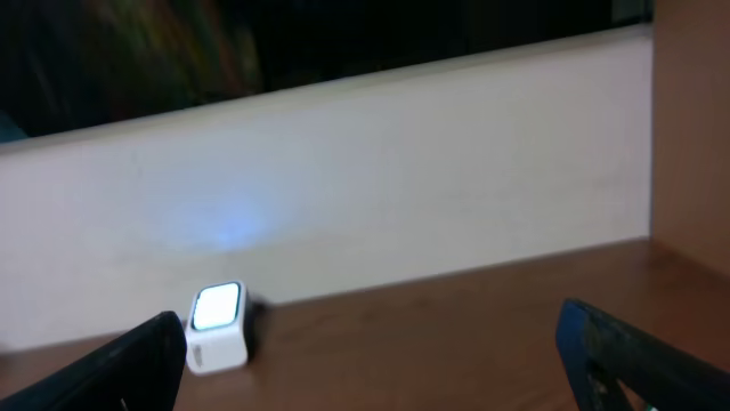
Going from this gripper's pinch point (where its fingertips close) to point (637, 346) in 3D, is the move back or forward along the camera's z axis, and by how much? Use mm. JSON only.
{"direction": "back", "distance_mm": 26}

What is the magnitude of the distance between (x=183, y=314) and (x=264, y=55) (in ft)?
1.659

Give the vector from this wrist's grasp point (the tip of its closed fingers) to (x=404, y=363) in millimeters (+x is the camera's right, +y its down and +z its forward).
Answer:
(58, 182, 408)

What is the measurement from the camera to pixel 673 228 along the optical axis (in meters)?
0.641

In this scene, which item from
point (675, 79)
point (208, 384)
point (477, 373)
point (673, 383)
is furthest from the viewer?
point (675, 79)

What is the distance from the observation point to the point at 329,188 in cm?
65.2

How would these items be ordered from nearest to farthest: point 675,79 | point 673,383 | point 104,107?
point 673,383 → point 675,79 → point 104,107

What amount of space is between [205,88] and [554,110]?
607mm

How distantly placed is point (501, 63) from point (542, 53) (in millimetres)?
72

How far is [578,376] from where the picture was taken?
0.282 ft

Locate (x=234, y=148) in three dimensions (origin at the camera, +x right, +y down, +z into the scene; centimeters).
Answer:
(-21.6, -9.3, 62.6)

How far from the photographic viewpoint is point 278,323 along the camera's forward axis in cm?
64.5

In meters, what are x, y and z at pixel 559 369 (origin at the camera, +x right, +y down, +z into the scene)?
(0.241, 0.202, 0.448)

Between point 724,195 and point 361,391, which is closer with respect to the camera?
point 361,391

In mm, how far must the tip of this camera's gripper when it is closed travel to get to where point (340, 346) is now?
500

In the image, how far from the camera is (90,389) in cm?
6.2

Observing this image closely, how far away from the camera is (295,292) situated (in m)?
0.706

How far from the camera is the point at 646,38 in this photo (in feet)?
1.990

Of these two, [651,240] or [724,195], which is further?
[651,240]

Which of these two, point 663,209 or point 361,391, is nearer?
point 361,391

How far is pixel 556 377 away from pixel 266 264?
488 millimetres

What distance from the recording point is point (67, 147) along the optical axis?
61.5 cm

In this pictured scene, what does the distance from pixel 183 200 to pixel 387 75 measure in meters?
0.413

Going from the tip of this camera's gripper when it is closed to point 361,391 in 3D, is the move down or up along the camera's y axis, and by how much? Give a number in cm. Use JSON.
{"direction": "down", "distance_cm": 20.3}

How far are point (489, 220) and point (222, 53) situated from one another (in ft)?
1.832

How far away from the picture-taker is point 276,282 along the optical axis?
2.290 feet

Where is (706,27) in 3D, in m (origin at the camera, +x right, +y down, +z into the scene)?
(0.494, -0.252, 0.527)
